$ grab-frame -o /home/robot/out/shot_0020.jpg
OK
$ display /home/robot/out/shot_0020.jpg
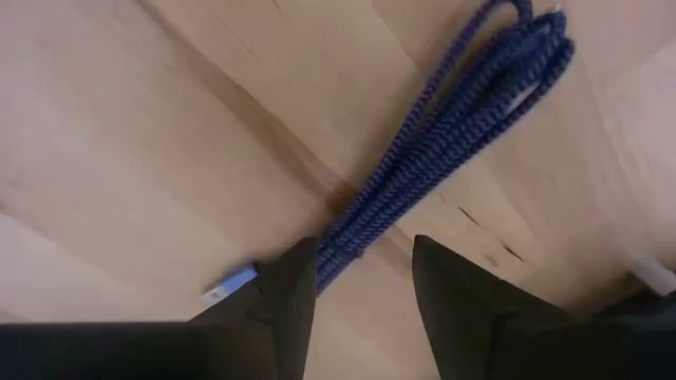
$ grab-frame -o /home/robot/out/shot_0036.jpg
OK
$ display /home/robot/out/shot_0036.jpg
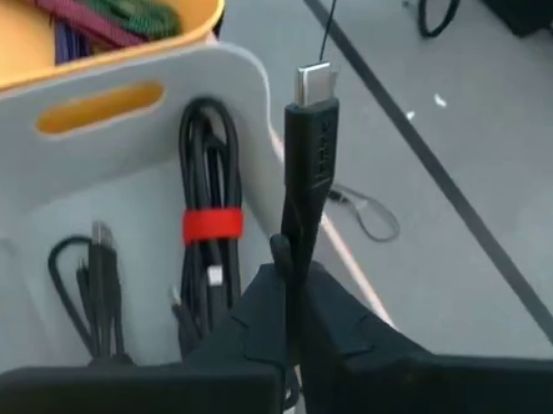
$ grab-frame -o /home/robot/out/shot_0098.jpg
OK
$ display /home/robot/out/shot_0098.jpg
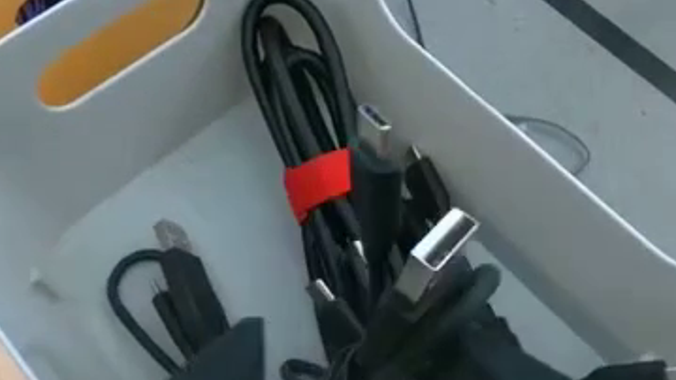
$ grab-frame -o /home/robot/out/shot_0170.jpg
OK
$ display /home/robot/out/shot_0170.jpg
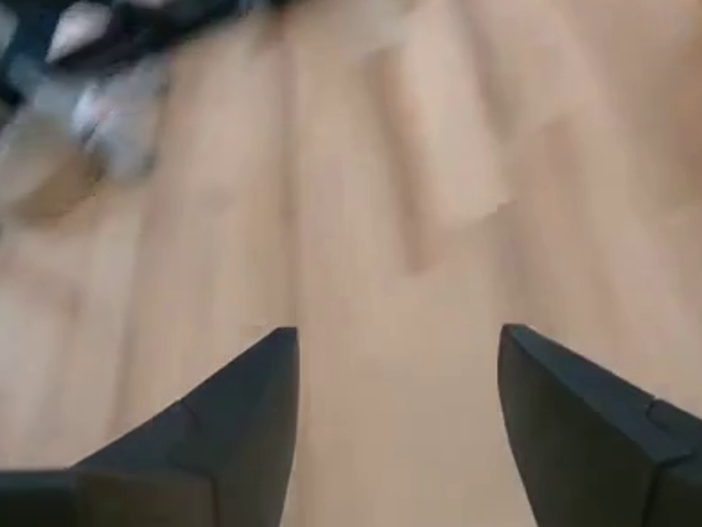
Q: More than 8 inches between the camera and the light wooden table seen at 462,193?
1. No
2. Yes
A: 2. Yes
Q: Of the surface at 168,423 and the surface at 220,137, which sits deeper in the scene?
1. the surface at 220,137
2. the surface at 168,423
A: 1. the surface at 220,137
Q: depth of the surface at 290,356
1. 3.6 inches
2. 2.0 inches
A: 1. 3.6 inches
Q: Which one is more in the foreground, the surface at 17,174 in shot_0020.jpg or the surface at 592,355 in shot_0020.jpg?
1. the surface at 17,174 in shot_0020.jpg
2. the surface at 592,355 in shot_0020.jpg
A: 2. the surface at 592,355 in shot_0020.jpg
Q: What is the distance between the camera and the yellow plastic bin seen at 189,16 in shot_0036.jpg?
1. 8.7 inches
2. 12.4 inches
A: 1. 8.7 inches
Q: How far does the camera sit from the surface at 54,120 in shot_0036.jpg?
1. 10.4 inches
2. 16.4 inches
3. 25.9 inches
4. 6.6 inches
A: 4. 6.6 inches
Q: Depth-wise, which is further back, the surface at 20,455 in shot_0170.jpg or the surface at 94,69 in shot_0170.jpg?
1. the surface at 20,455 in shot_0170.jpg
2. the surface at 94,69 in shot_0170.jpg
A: 2. the surface at 94,69 in shot_0170.jpg
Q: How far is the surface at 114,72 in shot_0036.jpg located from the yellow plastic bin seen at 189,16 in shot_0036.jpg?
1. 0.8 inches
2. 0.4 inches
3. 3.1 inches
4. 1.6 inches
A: 3. 3.1 inches
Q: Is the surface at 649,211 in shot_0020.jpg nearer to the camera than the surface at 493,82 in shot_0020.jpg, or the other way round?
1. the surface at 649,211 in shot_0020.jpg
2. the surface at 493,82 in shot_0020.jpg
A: 2. the surface at 493,82 in shot_0020.jpg
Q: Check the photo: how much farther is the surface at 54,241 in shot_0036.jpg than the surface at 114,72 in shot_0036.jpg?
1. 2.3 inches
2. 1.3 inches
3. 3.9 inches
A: 2. 1.3 inches
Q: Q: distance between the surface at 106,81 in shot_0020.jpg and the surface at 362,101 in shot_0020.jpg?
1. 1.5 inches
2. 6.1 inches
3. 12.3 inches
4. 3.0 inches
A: 4. 3.0 inches
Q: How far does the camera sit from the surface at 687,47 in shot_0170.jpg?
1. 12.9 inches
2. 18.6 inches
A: 1. 12.9 inches
